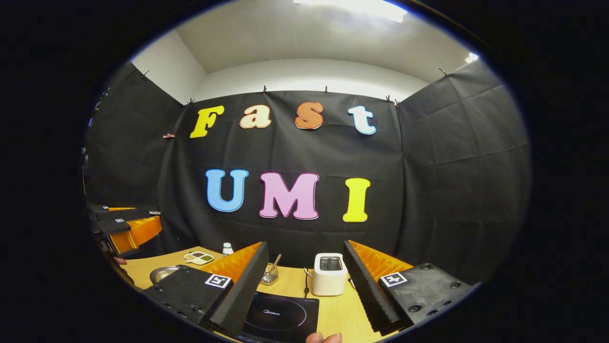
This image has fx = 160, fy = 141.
**Question:** How much extra depth does the plain white wall at (304, 76) have over the surface at (260, 128)? In centimetres, please. Leave out the unit.
**Answer:** 23.9

**Question:** Depth to the surface at (223, 208), please. In centimetres, please. Leave out the unit.
**Answer:** 88.1

**Question:** How far does the surface at (208, 247) lie from the point of view of this shot? In centimetres, please. Leave out the unit.
**Answer:** 82.2

**Question:** What is the Euclidean distance between the plain white wall at (304, 76) and the surface at (224, 91)? In centimetres, please. Leave out the unit.
**Answer:** 85.5

**Question:** I'd like the distance from the camera to the surface at (364, 90). In centimetres, please. Leave out the unit.
**Answer:** 119.5

